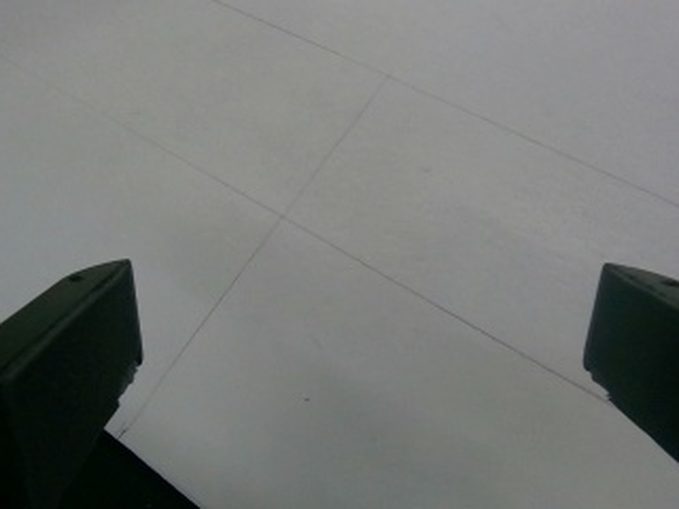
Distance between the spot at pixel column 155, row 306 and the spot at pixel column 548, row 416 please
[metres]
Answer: approx 0.16 m
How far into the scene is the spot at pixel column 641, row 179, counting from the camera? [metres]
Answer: About 0.21 m.
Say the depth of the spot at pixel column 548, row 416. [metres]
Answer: Roughly 0.17 m from the viewpoint.
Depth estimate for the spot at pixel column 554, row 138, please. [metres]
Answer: It's about 0.22 m away.
